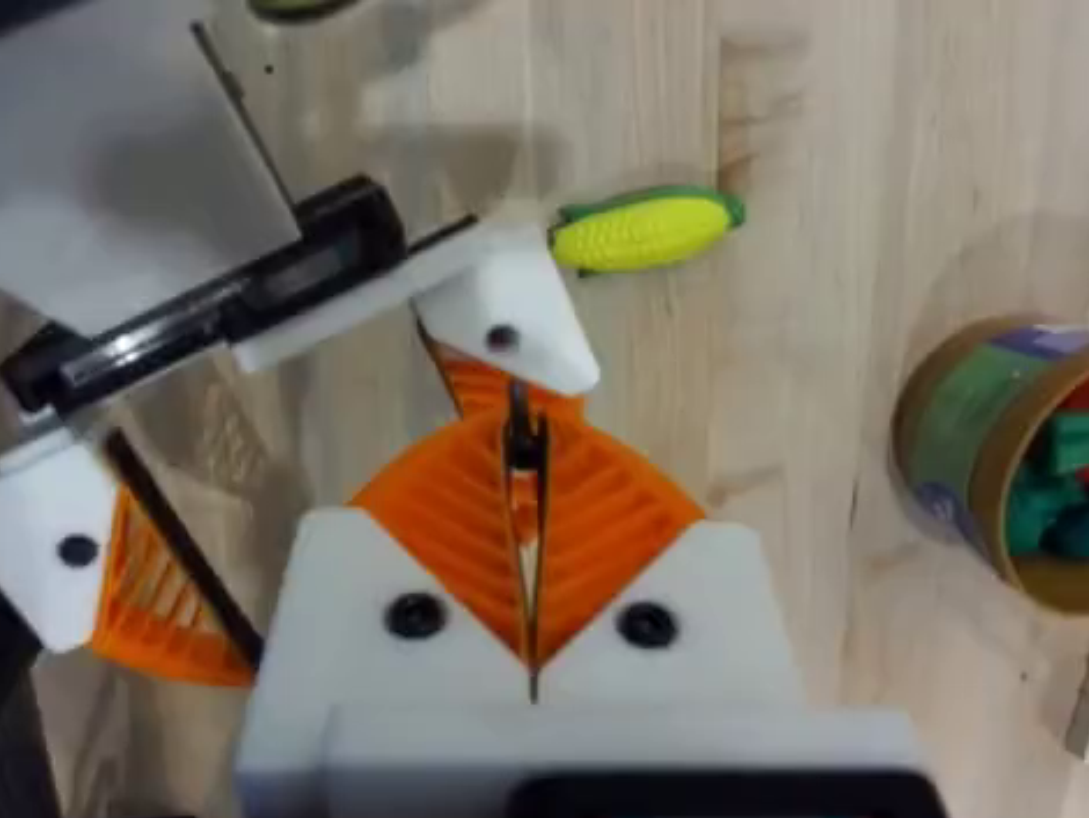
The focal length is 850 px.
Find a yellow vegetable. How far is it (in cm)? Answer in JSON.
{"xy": [645, 230], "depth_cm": 39.1}
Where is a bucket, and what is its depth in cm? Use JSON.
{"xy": [1057, 466], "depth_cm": 39.3}
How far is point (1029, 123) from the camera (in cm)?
44.7
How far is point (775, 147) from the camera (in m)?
0.424
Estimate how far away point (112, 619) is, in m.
0.243
